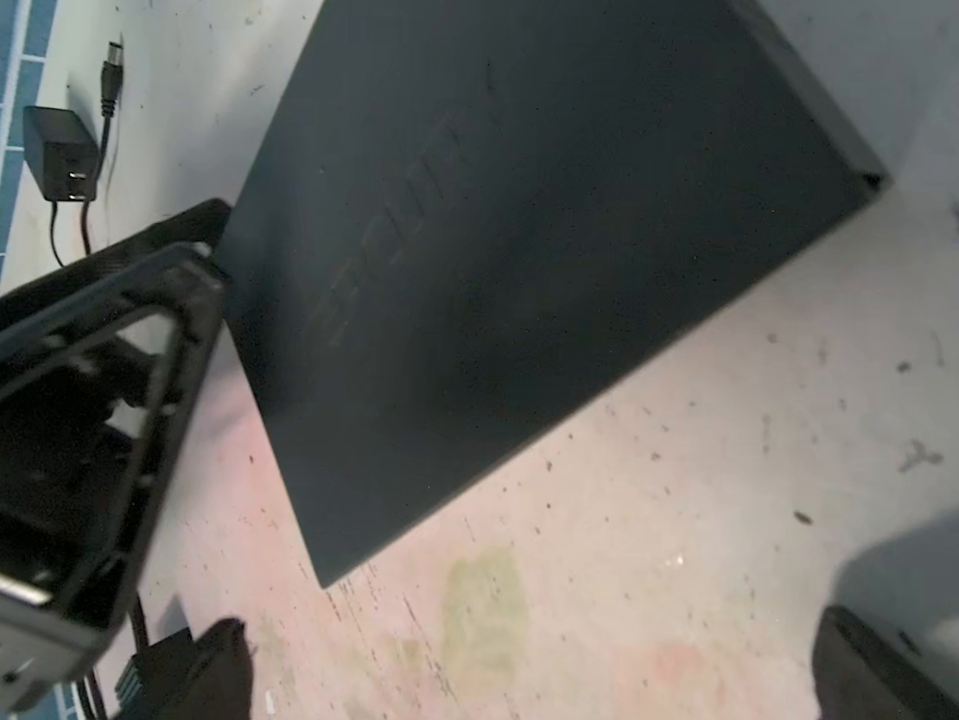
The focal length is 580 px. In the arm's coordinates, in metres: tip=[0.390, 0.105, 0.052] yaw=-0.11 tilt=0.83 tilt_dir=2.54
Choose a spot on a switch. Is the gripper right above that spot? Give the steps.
Switch: pixel (533, 197)
Spot straight below the gripper: (638, 556)
Offset right in the image ≈ -0.008 m
Offset up in the image ≈ 0.067 m
Image right, in the arm's axes = (cos(yaw), sin(yaw)) = (cos(-0.11), sin(-0.11)) = (0.994, -0.110)
Image up, in the arm's axes = (-sin(yaw), cos(yaw)) = (0.110, 0.994)
Move = offset right * image right + offset up * image up = -0.008 * (0.994, -0.110) + 0.067 * (0.110, 0.994) = (-0.001, 0.067) m
New position = tip + move = (0.390, 0.105) + (-0.001, 0.067) = (0.389, 0.172) m
Distance to move = sqrt((-0.001)^2 + 0.067^2) = 0.067 m
Lined up (within 0.02 m)? 0.067 >= 0.02, so no
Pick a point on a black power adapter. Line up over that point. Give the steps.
Black power adapter: pixel (60, 152)
Spot straight below the gripper: (638, 556)
Offset right in the image ≈ -0.360 m
Offset up in the image ≈ 0.107 m
Image right, in the arm's axes = (cos(yaw), sin(yaw)) = (cos(-0.11), sin(-0.11)) = (0.994, -0.110)
Image up, in the arm's axes = (-sin(yaw), cos(yaw)) = (0.110, 0.994)
Move = offset right * image right + offset up * image up = -0.360 * (0.994, -0.110) + 0.107 * (0.110, 0.994) = (-0.346, 0.146) m
New position = tip + move = (0.390, 0.105) + (-0.346, 0.146) = (0.044, 0.251) m
Distance to move = sqrt((-0.346)^2 + 0.146^2) = 0.376 m
Lined up already (within 0.02 m)? 0.376 >= 0.02, so no
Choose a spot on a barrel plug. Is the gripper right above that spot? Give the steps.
Barrel plug: pixel (112, 63)
Spot straight below the gripper: (638, 556)
Offset right in the image ≈ -0.302 m
Offset up in the image ≈ 0.144 m
Image right, in the arm's axes = (cos(yaw), sin(yaw)) = (cos(-0.11), sin(-0.11)) = (0.994, -0.110)
Image up, in the arm's axes = (-sin(yaw), cos(yaw)) = (0.110, 0.994)
Move = offset right * image right + offset up * image up = -0.302 * (0.994, -0.110) + 0.144 * (0.110, 0.994) = (-0.284, 0.176) m
New position = tip + move = (0.390, 0.105) + (-0.284, 0.176) = (0.106, 0.281) m
Distance to move = sqrt((-0.284)^2 + 0.176^2) = 0.334 m
Lined up (within 0.02 m)? 0.334 >= 0.02, so no
